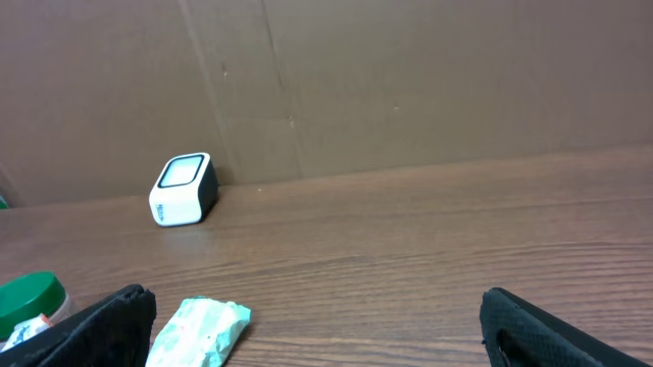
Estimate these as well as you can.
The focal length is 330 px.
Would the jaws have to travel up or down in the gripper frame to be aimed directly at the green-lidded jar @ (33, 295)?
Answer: down
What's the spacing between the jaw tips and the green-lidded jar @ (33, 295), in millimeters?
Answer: 352 millimetres
